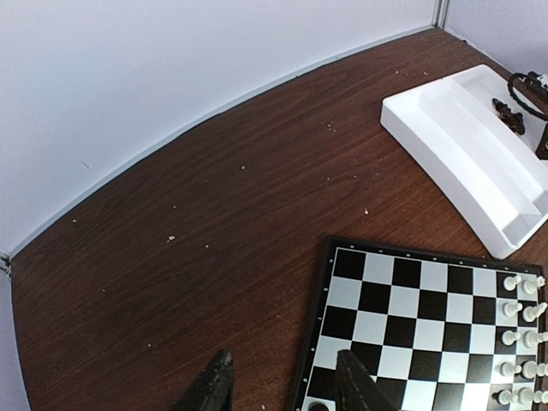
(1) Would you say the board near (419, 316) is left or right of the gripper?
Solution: From what I can see, right.
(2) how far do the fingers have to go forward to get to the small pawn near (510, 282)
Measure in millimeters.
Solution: About 135 millimeters along the axis.
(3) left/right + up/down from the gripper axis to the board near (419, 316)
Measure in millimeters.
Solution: The in-plane displacement from the gripper axis to the board near (419, 316) amounts to 139 millimeters to the right and 115 millimeters down.
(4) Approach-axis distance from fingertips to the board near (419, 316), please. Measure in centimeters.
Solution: 13 centimeters in the pointing direction.
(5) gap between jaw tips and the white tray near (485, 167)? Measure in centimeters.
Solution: approx 40 centimeters
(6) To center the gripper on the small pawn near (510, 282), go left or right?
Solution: It's right for the small pawn near (510, 282).
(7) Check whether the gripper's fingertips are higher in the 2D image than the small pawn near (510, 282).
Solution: No.
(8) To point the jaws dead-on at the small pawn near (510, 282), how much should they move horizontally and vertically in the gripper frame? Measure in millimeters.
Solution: You'd move 257 millimeters to the right and 87 millimeters down.
